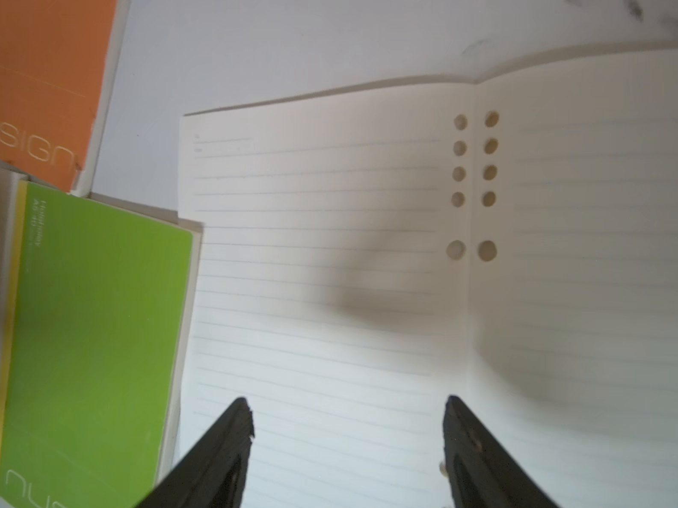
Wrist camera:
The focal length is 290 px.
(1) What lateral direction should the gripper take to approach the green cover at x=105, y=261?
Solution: left
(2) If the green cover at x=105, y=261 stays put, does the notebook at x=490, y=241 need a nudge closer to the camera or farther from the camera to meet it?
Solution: farther
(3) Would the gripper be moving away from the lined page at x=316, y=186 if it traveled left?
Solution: no
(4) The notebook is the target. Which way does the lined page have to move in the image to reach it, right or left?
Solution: right
